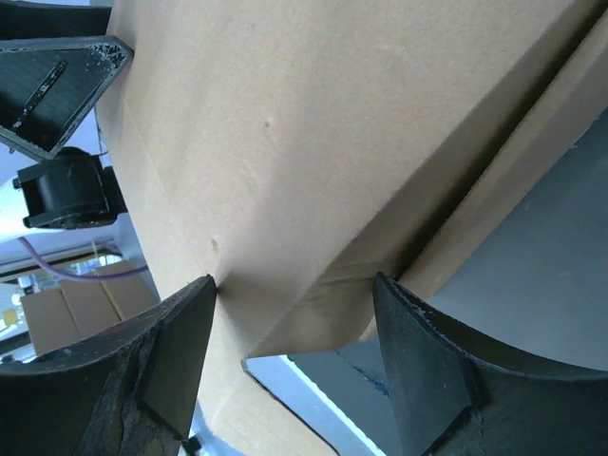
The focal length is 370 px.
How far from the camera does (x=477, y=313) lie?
19.9 centimetres

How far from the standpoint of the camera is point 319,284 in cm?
12.9

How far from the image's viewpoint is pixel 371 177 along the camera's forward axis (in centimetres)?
11.2

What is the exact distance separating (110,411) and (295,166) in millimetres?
92

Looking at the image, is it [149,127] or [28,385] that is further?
[149,127]

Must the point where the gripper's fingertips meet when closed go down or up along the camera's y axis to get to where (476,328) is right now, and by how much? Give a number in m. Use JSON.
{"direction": "down", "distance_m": 0.033}

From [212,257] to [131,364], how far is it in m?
0.095

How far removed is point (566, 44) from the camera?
91mm

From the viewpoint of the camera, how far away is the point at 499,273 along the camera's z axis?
0.603 feet

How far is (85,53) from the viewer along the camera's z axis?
8.24 inches

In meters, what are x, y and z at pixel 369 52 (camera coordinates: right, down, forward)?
(0.020, -0.054, 0.111)

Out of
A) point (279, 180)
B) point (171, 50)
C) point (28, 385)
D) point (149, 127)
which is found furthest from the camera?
point (149, 127)

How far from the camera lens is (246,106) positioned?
0.491ft

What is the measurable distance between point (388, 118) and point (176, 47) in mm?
134

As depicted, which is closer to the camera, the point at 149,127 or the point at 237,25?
the point at 237,25

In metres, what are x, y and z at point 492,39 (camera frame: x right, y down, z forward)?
(0.046, -0.046, 0.089)

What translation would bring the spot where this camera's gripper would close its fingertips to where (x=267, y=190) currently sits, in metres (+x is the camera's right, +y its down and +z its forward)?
(-0.010, -0.036, -0.007)

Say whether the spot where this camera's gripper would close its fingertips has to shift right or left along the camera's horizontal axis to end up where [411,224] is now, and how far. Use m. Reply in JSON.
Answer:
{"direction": "right", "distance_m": 0.039}

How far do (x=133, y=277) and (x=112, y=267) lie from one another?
0.163ft

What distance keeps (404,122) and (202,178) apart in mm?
102

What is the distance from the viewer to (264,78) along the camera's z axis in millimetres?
142

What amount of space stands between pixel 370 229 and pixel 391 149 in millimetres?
25

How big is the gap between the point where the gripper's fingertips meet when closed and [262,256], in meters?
0.017

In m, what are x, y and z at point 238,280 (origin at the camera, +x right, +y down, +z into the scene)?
(-0.027, 0.020, 0.154)

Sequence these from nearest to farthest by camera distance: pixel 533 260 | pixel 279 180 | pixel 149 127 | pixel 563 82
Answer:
1. pixel 563 82
2. pixel 279 180
3. pixel 533 260
4. pixel 149 127

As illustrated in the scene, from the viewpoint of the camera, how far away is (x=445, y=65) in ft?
0.317

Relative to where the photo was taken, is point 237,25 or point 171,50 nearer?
point 237,25
